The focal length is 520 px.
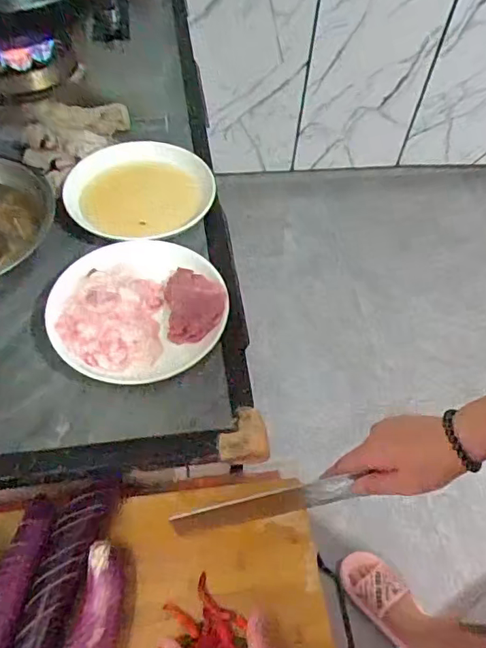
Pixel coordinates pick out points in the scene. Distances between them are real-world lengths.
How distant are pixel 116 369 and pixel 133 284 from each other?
0.121m

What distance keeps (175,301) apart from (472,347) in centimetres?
128.4

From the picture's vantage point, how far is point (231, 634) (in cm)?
51.7

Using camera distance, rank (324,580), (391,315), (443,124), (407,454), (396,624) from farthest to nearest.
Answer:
(443,124), (391,315), (396,624), (324,580), (407,454)

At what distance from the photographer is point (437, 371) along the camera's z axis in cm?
155.5

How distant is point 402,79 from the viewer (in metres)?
1.645

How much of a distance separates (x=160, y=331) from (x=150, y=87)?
0.636 m

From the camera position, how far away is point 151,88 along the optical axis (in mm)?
999

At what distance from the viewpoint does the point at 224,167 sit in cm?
180.0

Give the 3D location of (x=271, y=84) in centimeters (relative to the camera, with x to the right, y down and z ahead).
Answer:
(8.8, -73.2, 157.5)

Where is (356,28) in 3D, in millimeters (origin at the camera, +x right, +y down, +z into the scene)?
(319, -830, 1452)

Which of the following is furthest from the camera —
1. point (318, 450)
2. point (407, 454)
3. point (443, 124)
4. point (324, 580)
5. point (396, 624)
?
point (443, 124)

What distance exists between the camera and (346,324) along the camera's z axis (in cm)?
165.3

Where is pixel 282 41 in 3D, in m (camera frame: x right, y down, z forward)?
(0.109, -0.791, 1.443)

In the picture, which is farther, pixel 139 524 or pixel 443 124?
pixel 443 124

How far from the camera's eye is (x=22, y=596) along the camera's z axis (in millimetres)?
484

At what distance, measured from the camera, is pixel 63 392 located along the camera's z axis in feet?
1.730

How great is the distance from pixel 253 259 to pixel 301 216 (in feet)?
0.973

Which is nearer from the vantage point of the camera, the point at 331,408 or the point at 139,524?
the point at 139,524

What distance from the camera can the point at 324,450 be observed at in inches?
56.02

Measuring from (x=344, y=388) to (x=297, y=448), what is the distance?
0.241 m

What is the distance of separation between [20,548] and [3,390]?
0.517 feet

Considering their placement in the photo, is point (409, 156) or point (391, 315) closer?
point (391, 315)
